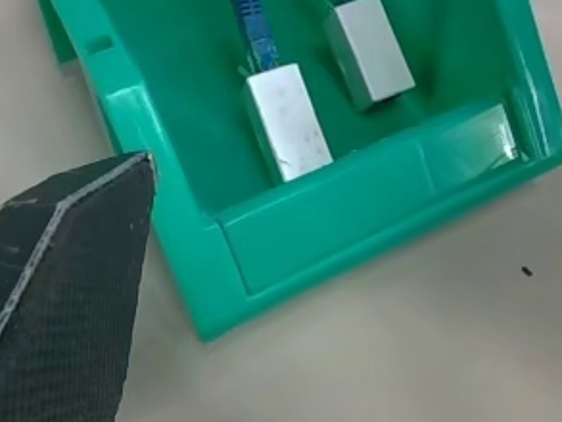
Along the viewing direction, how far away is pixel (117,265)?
88 mm

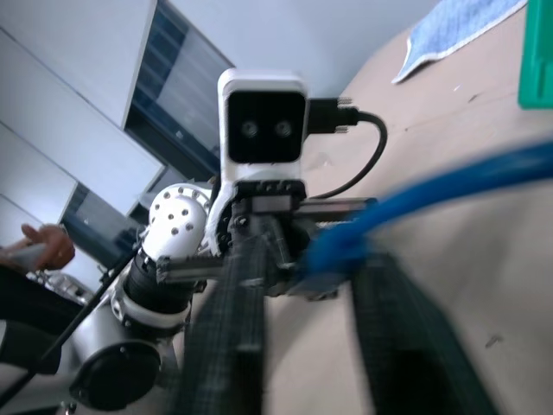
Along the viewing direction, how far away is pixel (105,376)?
266 mm

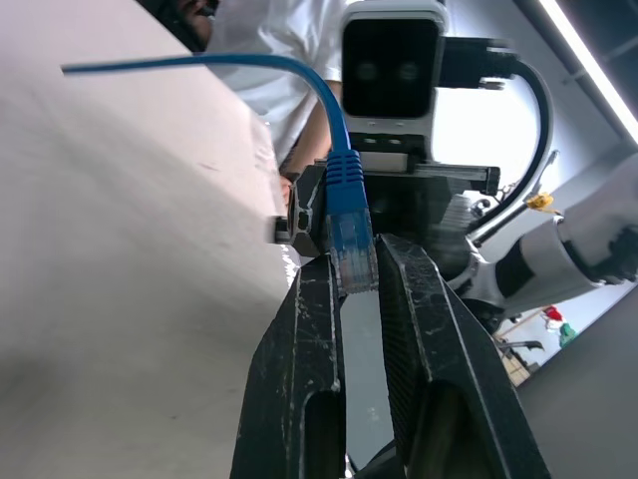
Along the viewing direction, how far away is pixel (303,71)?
150 mm

